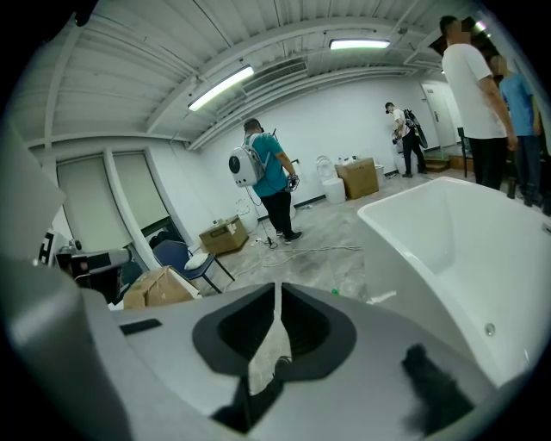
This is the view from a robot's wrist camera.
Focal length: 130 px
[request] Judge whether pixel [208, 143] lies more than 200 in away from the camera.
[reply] No
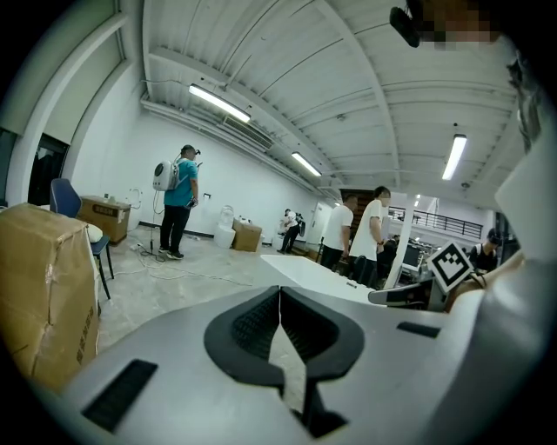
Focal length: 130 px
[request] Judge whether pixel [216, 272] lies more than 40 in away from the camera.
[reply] Yes
